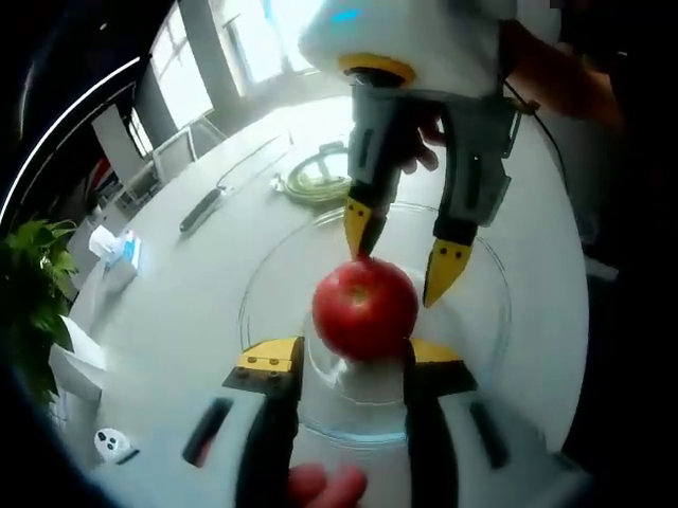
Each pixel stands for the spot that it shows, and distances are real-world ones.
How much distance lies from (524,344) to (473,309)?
60 mm

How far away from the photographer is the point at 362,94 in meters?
0.113

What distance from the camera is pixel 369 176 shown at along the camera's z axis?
0.137 meters

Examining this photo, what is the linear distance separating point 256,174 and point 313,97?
1.293m

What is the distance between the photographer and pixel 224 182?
0.473 m

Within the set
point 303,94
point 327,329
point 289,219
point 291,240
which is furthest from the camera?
point 303,94

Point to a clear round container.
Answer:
[254,307]

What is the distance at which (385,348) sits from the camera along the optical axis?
121 millimetres

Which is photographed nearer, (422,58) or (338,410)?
(422,58)

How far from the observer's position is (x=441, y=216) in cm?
11.4

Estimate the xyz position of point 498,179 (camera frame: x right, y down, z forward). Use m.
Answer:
(0.074, -0.032, 0.087)

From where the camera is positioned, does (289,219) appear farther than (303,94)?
No

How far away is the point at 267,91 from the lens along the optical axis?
1.474 m

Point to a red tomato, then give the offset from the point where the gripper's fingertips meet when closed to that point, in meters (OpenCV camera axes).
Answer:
(366, 307), offset (0.014, -0.016, -0.003)

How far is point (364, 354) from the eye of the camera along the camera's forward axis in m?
0.121

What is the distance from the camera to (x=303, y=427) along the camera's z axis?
0.127 metres

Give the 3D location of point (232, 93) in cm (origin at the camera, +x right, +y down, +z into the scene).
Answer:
(-111.5, -149.7, 163.9)

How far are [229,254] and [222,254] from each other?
0.014 metres

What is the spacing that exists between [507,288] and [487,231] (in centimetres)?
7.4
